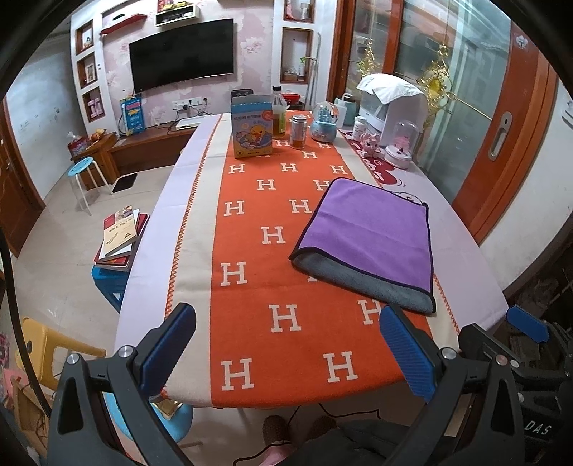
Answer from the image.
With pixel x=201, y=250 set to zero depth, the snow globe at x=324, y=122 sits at 296 millimeters.
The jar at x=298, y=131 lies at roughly 648 millimeters from the camera.
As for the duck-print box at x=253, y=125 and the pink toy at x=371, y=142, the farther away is the pink toy.
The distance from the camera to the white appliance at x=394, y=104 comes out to 613 millimeters.
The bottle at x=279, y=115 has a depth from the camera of 678 millimeters.
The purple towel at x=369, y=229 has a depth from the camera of 459 millimeters.
